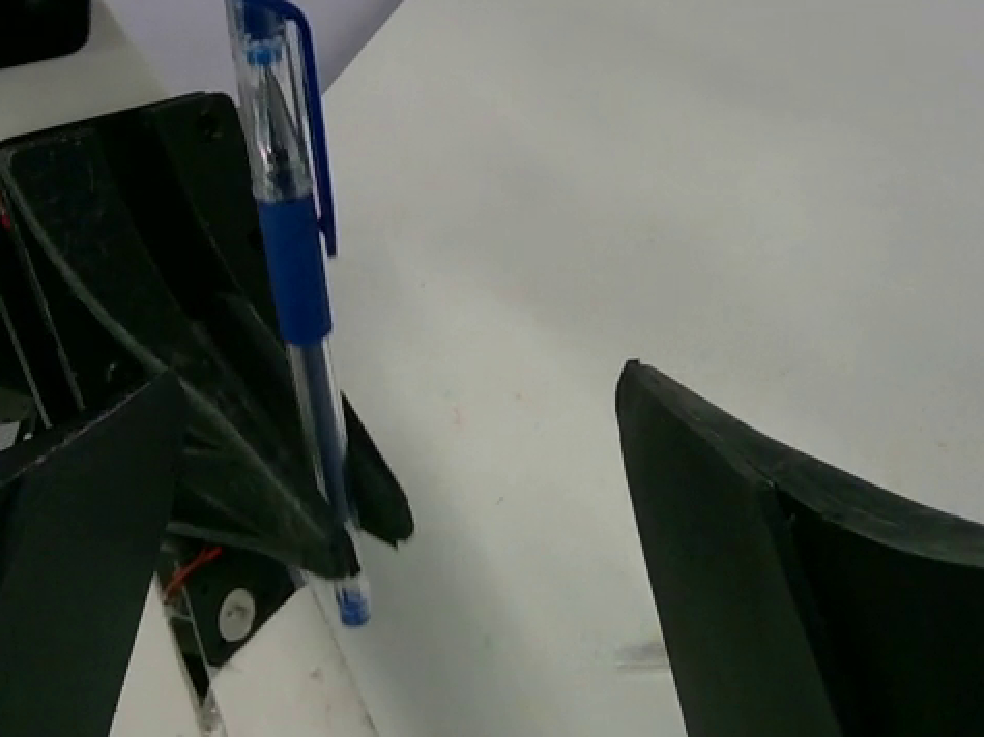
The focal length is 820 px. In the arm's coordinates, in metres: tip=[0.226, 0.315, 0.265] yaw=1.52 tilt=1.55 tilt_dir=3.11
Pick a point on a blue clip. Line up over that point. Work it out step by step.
Blue clip: pixel (270, 13)
Going straight down, the gripper lands at: (800, 654)
Error right in the picture ≈ 0.014 m, ignoring height (the point only appears left of the landing spot because of the viewpoint)
Error up in the picture ≈ 0.038 m
Picture right, in the arm's axes = (cos(yaw), sin(yaw)) = (cos(1.52), sin(1.52)) = (0.051, 0.999)
Picture up, in the arm's axes = (-sin(yaw), cos(yaw)) = (-0.999, 0.051)
Move = error right × picture right + error up × picture up = 0.014 × (0.051, 0.999) + 0.038 × (-0.999, 0.051) = (-0.037, 0.016) m
Target = tip + move = (0.226, 0.315) + (-0.037, 0.016) = (0.189, 0.331) m
Length of the move = √((-0.037)² + 0.016²) = 0.040 m
Lined up before moving (within 0.02 m)? 0.040 ≥ 0.02, so no
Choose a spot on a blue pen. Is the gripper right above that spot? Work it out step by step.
Blue pen: pixel (274, 67)
Going straight down, the gripper lands at: (800, 654)
Error right in the picture ≈ 0.010 m, ignoring height (the point only appears left of the landing spot because of the viewpoint)
Error up in the picture ≈ 0.033 m
Picture right, in the arm's axes = (cos(yaw), sin(yaw)) = (cos(1.52), sin(1.52)) = (0.051, 0.999)
Picture up, in the arm's axes = (-sin(yaw), cos(yaw)) = (-0.999, 0.051)
Move = error right × picture right + error up × picture up = 0.010 × (0.051, 0.999) + 0.033 × (-0.999, 0.051) = (-0.032, 0.012) m
Target = tip + move = (0.226, 0.315) + (-0.032, 0.012) = (0.194, 0.327) m
Length of the move = √((-0.032)² + 0.012²) = 0.034 m
Lined up (within 0.02 m)? 0.034 ≥ 0.02, so no
